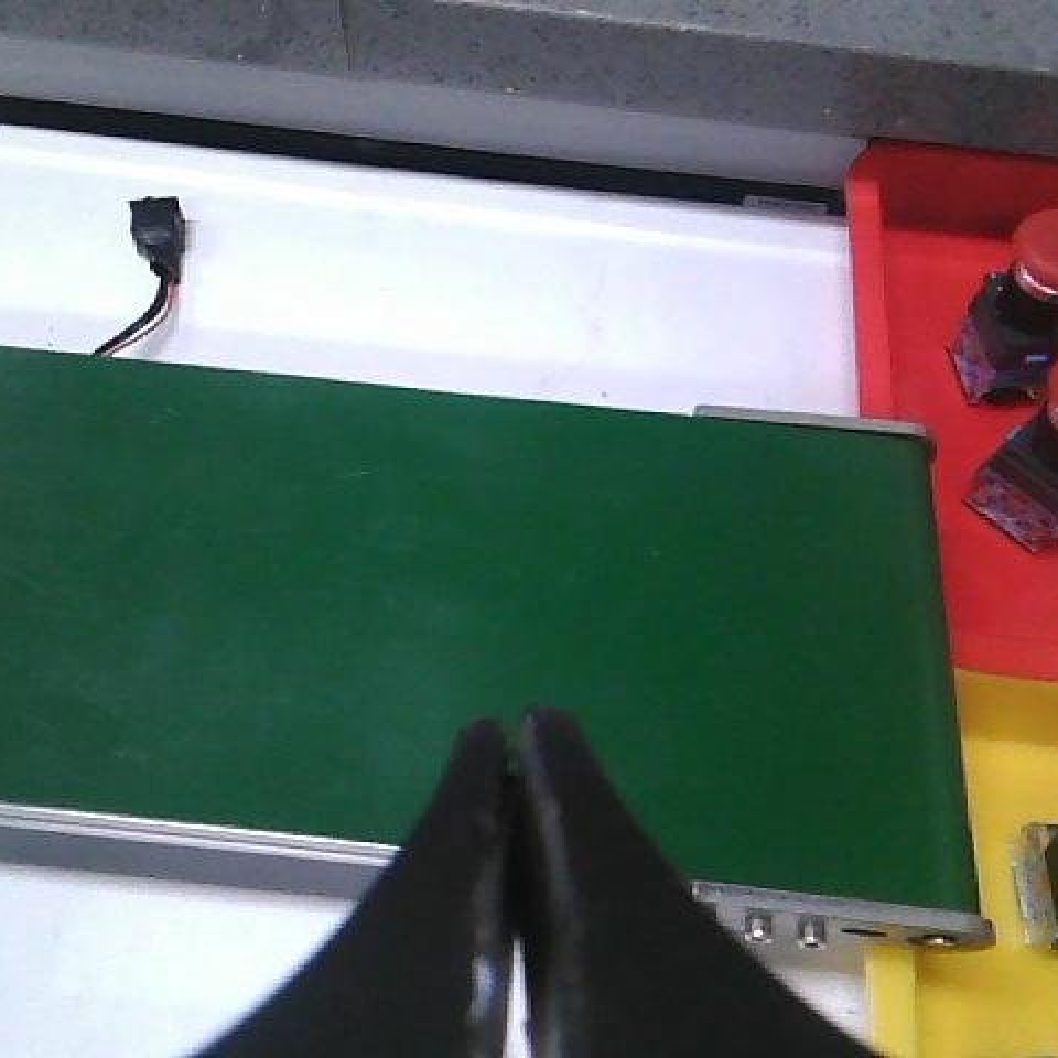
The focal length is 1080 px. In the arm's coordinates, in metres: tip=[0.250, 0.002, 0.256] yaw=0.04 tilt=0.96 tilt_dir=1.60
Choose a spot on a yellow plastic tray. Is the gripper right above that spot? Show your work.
Yellow plastic tray: at (1052, 748)
Spot straight below the gripper: (534, 1050)
Offset right in the picture: about 0.176 m
Offset up in the picture: about 0.100 m
Picture right, in the arm's axes = (cos(yaw), sin(yaw)) = (cos(0.04), sin(0.04)) = (0.999, 0.040)
Picture up, in the arm's axes = (-sin(yaw), cos(yaw)) = (-0.040, 0.999)
Move = offset right * picture right + offset up * picture up = 0.176 * (0.999, 0.040) + 0.100 * (-0.040, 0.999) = (0.172, 0.107) m
Target = tip + move = (0.250, 0.002) + (0.172, 0.107) = (0.422, 0.109) m
Length of the move = sqrt(0.172^2 + 0.107^2) = 0.203 m
Lined up (within 0.02 m)? 0.203 >= 0.02, so no
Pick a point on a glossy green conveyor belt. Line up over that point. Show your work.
Glossy green conveyor belt: at (120, 585)
Spot straight below the gripper: (534, 1050)
Offset right in the picture: about -0.119 m
Offset up in the picture: about 0.122 m
Picture right, in the arm's axes = (cos(yaw), sin(yaw)) = (cos(0.04), sin(0.04)) = (0.999, 0.040)
Picture up, in the arm's axes = (-sin(yaw), cos(yaw)) = (-0.040, 0.999)
Move = offset right * picture right + offset up * picture up = -0.119 * (0.999, 0.040) + 0.122 * (-0.040, 0.999) = (-0.124, 0.117) m
Target = tip + move = (0.250, 0.002) + (-0.124, 0.117) = (0.126, 0.119) m
Length of the move = sqrt((-0.124)^2 + 0.117^2) = 0.170 m
Already lined up (within 0.02 m)? 0.170 >= 0.02, so no
